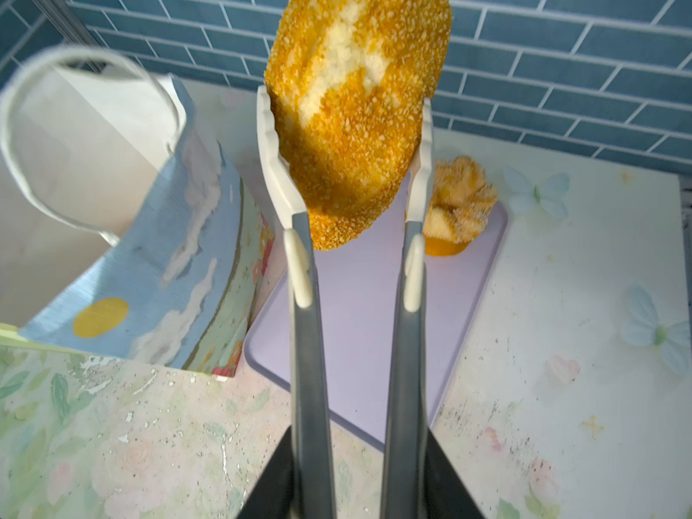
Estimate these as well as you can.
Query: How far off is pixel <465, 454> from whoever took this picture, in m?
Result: 0.350 metres.
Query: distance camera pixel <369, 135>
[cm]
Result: 13.6 centimetres.
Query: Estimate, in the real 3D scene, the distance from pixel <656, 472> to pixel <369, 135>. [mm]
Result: 503 millimetres.
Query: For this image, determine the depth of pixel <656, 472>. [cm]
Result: 32.9 centimetres.
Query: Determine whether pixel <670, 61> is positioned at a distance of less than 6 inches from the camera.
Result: No.
